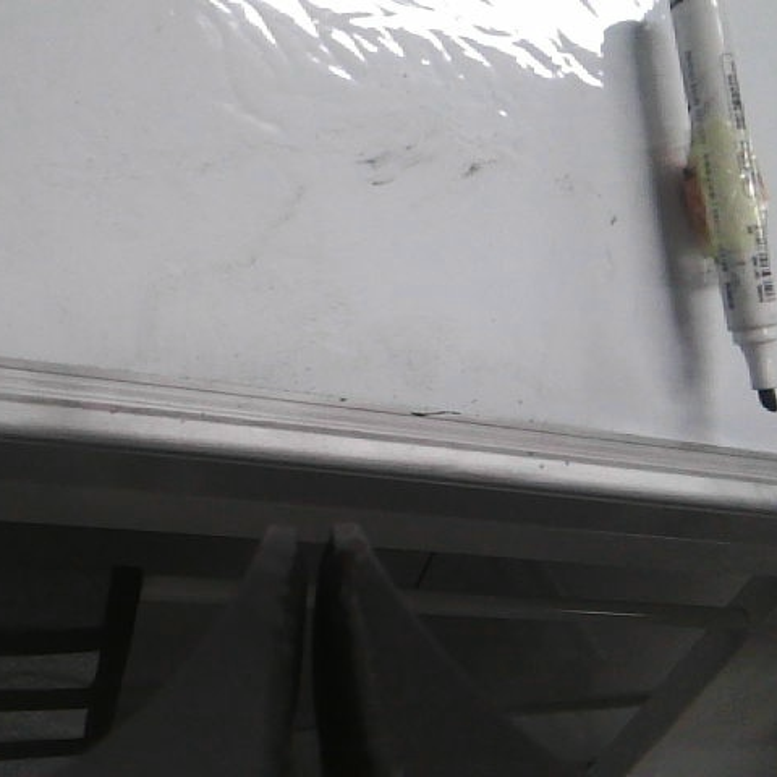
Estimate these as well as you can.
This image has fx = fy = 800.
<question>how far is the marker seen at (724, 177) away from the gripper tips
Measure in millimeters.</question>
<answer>194</answer>
